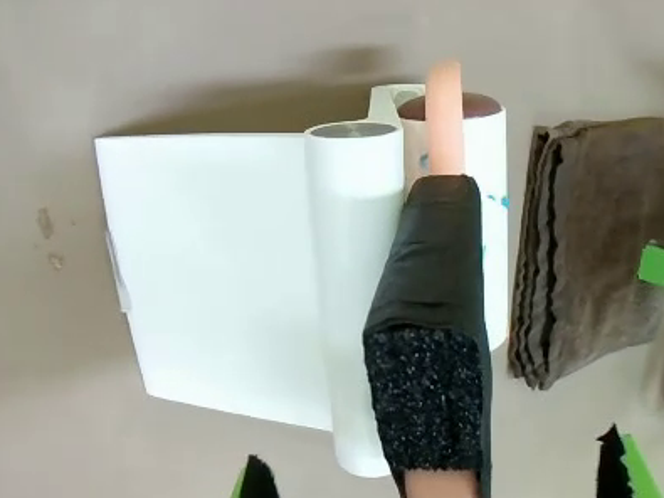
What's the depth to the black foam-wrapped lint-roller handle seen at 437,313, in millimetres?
101 millimetres
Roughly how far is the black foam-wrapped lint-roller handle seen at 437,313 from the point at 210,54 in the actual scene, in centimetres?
15.5 centimetres
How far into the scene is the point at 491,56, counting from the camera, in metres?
0.283 metres
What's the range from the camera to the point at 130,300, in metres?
0.220 metres
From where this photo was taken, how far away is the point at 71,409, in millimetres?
222 millimetres
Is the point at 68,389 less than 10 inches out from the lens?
yes
